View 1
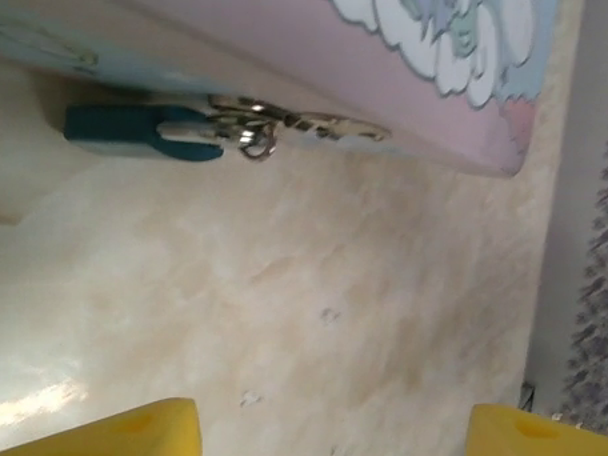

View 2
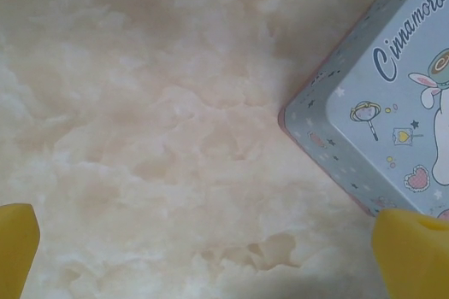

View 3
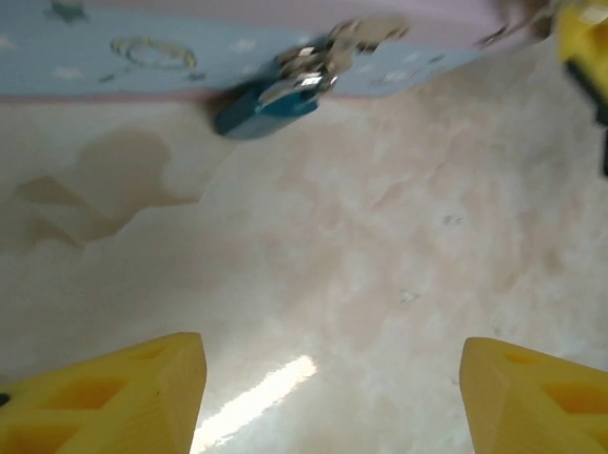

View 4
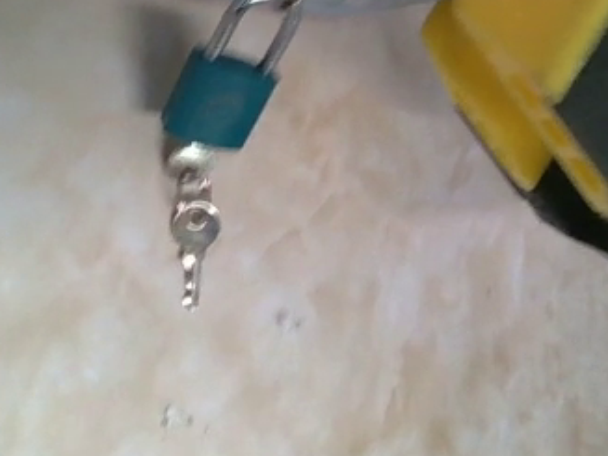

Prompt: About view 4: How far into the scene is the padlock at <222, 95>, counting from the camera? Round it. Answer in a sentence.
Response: The depth at the padlock at <222, 95> is 19cm.

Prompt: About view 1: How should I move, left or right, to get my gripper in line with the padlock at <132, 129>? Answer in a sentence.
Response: Measured against the claw, the padlock at <132, 129> lies left.

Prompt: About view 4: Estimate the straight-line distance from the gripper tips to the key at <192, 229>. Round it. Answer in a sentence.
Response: The gap between the jaw tips and the key at <192, 229> is about 13cm.

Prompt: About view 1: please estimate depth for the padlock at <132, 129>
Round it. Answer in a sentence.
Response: The estimated depth of the padlock at <132, 129> from the camera is 11cm.

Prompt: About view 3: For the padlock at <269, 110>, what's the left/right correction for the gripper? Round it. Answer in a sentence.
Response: The left-right offset of the padlock at <269, 110> with respect to the end effector is 2cm left.

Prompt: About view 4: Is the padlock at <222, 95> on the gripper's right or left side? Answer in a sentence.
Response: Measured against the claw, the padlock at <222, 95> lies left.

